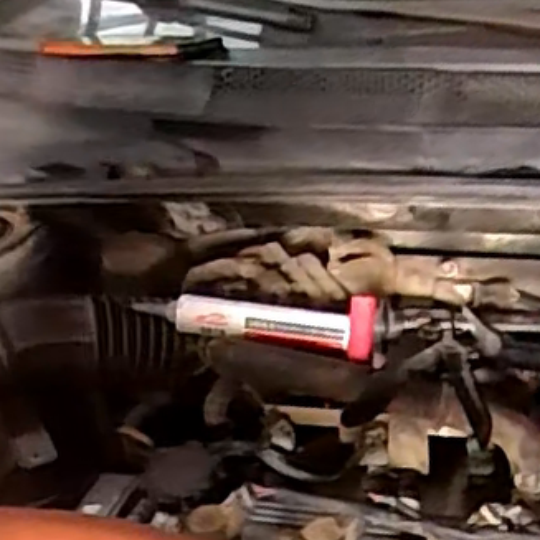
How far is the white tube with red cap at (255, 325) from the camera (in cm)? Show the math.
Endpoints: (131, 308), (378, 311)
Actual size ≈ 20.0 cm
Apparent size = √((378 − 131)² + (311 − 308)²) = 247 px
Focal length ≈ 950 px
Depth = focal length × actual size ÷ apparent size = 950 × 20.0 ÷ 247 = 76.9 cm
